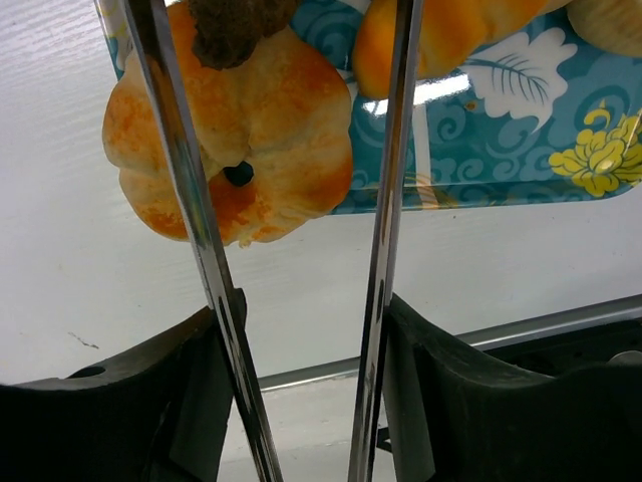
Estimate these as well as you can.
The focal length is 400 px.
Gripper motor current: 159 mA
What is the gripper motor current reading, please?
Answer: 159 mA
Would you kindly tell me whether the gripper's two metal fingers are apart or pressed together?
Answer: They are apart.
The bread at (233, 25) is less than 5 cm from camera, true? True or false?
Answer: false
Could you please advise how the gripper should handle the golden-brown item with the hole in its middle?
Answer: Grip it gently with light force, as it looks soft and could be squashed or torn.
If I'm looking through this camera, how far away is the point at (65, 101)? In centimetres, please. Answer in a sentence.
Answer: It's roughly 19.2 cm from the lens.
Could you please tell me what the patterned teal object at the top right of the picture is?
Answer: It is a tray decorated with a white leaf and a yellow flower.
